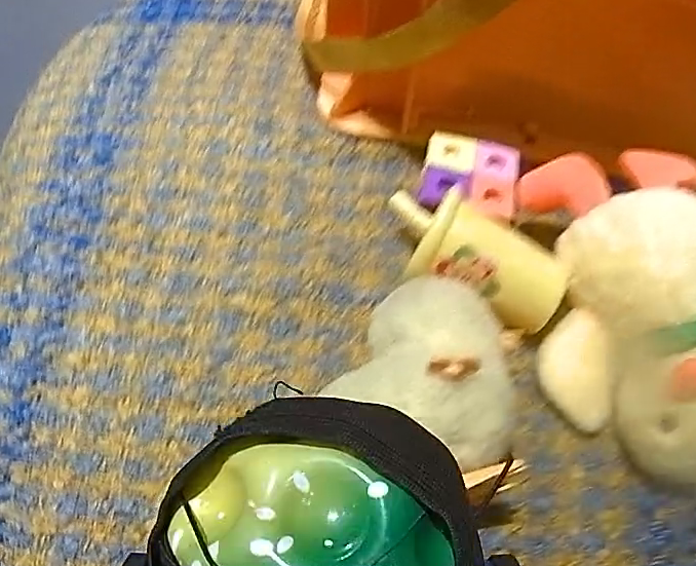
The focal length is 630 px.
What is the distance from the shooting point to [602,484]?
0.641 feet

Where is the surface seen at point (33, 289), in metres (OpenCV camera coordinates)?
(-0.124, -0.001, 0.229)

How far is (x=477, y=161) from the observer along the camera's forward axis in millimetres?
230

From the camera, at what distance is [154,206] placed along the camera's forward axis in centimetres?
25.5

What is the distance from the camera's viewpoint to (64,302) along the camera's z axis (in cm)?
22.6

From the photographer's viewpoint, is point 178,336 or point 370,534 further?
point 178,336

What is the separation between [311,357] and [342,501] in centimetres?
12.9

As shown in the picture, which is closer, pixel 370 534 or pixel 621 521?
pixel 370 534

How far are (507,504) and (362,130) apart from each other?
168mm

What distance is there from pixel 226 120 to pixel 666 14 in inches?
7.67

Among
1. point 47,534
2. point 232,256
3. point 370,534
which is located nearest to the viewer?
point 370,534

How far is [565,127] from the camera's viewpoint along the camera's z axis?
10.63 inches

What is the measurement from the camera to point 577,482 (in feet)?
0.642

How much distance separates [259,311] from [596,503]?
0.450 feet

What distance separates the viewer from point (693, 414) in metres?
0.176

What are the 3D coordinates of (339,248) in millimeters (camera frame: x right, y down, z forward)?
(-3, -14, 248)

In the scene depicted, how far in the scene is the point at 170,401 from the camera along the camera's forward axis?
207mm

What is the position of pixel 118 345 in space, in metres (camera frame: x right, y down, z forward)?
(-0.083, 0.021, 0.218)

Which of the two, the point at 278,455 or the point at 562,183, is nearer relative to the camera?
the point at 278,455

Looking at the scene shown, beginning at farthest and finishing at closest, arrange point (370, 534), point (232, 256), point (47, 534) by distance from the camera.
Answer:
1. point (232, 256)
2. point (47, 534)
3. point (370, 534)

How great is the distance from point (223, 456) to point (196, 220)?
170 millimetres

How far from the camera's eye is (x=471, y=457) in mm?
168

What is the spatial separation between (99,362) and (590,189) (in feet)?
0.619
